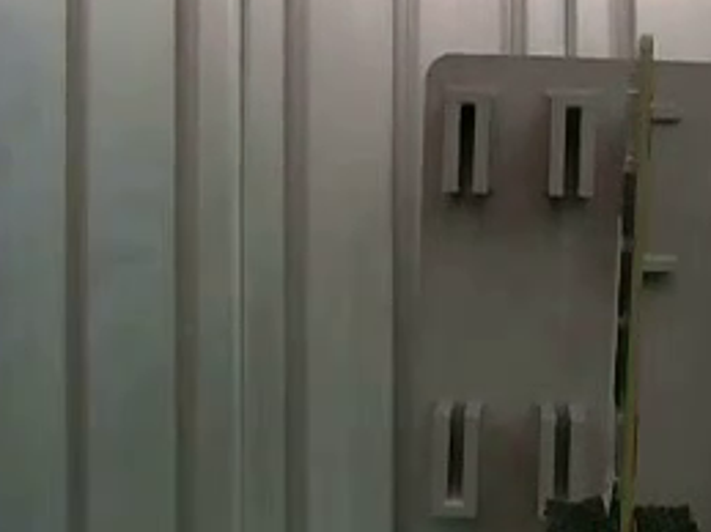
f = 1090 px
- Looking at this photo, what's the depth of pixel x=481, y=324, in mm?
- Around 393 mm.
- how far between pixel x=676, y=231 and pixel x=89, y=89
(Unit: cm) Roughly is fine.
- About 22 cm.
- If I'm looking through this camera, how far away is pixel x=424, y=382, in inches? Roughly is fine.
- Looks like 16 in.
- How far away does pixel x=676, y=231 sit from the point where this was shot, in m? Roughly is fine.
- Estimated at 0.38 m.
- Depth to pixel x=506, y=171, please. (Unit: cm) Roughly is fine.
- Roughly 38 cm.
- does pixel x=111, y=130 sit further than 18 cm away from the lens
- yes
